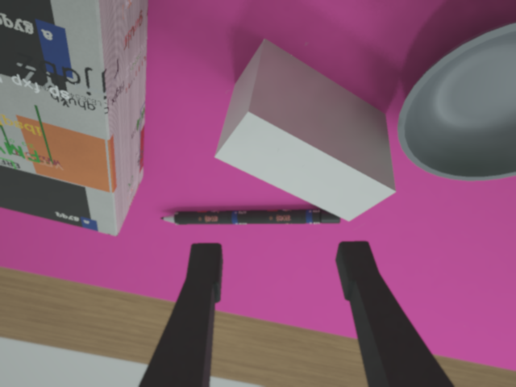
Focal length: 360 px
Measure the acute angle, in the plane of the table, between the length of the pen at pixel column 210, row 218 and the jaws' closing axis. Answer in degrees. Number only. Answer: 13
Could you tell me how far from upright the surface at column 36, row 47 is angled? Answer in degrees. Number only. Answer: 90
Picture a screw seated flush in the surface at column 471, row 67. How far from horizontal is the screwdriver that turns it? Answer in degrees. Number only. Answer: 90
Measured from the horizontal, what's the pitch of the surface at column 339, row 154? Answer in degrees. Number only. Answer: 90
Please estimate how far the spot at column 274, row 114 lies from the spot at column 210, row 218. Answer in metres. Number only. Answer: 0.148
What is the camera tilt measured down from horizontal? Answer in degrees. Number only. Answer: 38
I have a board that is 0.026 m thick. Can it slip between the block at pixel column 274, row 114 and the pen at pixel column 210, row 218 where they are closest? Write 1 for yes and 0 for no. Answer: 1
